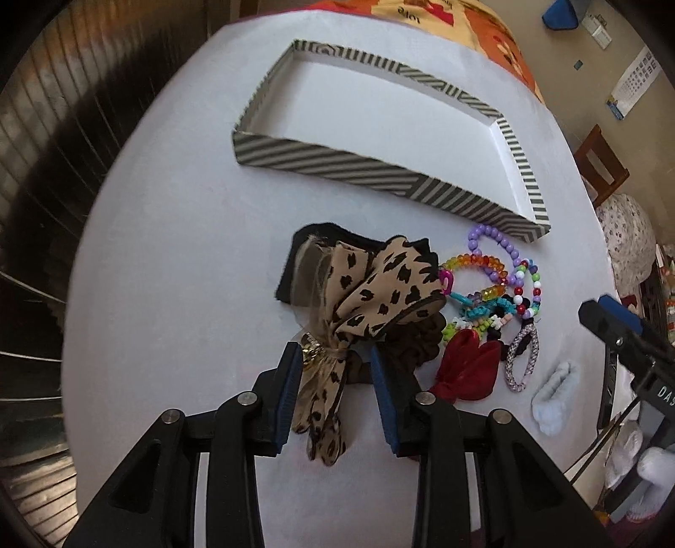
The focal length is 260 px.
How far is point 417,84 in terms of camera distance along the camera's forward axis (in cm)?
27.6

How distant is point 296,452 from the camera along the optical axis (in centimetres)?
14.0

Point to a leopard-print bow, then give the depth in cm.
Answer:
(371, 291), 11.1 cm

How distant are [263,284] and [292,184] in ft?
0.275

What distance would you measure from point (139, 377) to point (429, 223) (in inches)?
10.07

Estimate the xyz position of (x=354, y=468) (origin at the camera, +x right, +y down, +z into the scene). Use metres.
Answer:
(0.012, 0.126, 0.144)

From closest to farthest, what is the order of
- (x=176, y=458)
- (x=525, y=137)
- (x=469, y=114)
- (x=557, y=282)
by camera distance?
(x=176, y=458), (x=557, y=282), (x=469, y=114), (x=525, y=137)

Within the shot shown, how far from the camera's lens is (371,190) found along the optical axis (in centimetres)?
20.8

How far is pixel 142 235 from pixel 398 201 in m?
0.210

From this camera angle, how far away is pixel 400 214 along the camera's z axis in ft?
0.680

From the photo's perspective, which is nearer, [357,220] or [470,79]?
[357,220]

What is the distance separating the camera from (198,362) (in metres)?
0.142

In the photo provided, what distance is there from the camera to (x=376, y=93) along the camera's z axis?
0.851ft

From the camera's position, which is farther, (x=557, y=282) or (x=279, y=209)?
(x=557, y=282)

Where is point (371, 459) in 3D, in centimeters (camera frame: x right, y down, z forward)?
(2.3, 12.1, 14.8)

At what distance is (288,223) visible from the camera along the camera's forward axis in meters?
0.182

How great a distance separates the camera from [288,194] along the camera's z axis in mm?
188

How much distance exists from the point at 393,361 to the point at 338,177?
15.2 cm
